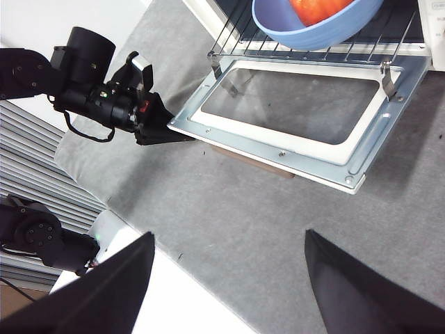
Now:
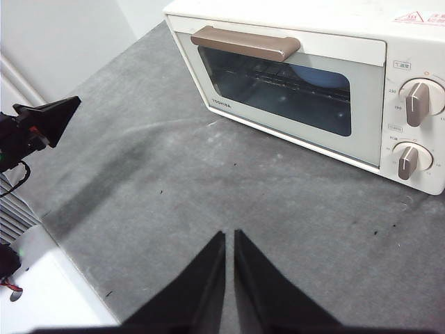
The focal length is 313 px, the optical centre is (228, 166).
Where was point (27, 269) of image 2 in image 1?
[106, 250]
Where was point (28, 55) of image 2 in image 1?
hidden
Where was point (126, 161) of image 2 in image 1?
hidden
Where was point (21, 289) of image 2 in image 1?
hidden
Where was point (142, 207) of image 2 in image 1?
[190, 171]
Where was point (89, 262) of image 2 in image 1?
[156, 232]
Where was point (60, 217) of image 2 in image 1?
[122, 198]
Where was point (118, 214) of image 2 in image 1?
[170, 183]
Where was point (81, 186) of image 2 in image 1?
[132, 166]
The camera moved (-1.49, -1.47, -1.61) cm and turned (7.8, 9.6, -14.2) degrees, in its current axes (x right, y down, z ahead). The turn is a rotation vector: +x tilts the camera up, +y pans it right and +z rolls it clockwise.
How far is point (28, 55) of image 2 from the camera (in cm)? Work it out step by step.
Same point in image 1: hidden, so can't triangulate
Depth by eye ≈ 125.5 cm
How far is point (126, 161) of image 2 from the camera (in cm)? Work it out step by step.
Same point in image 1: hidden, so can't triangulate
Depth by eye ≈ 56.0 cm
